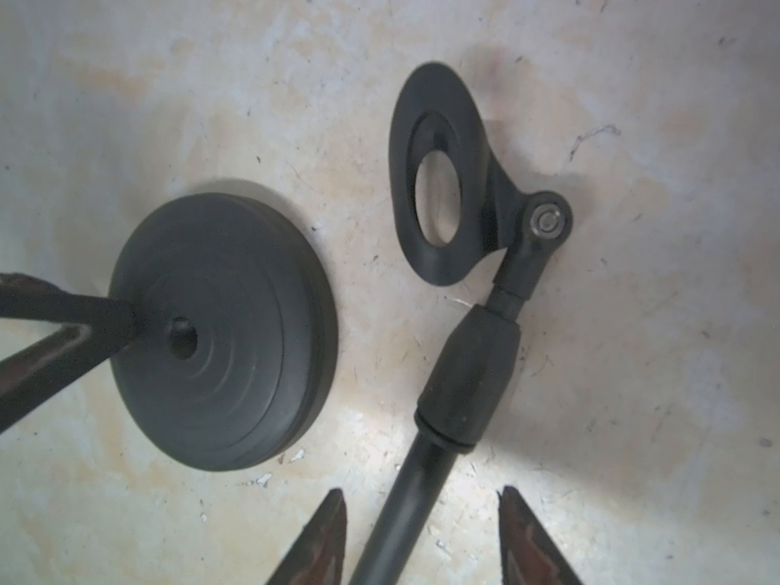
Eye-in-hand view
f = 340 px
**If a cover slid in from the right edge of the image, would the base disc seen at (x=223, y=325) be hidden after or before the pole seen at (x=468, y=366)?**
after

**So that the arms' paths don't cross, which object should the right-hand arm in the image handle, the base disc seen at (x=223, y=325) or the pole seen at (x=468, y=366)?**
the pole

